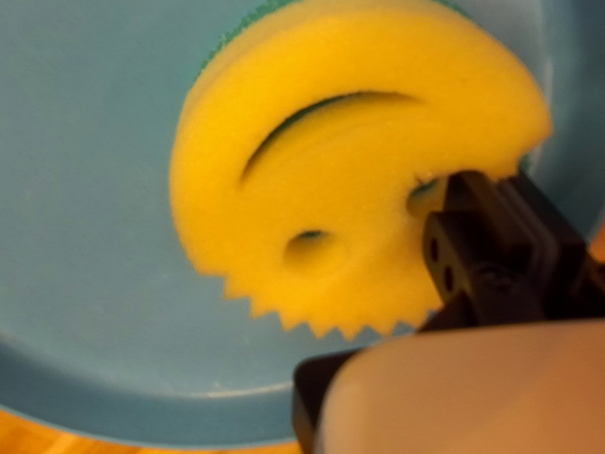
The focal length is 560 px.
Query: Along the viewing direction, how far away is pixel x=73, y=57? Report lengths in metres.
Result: ~0.160 metres
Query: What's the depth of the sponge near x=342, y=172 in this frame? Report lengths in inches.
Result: ~5.8 inches
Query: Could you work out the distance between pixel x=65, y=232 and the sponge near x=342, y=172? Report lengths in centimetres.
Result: ~10.6 centimetres
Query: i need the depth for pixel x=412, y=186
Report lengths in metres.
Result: ~0.151 metres
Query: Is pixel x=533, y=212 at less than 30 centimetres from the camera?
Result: yes
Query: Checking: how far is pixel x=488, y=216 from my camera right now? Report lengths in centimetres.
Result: ~13.1 centimetres
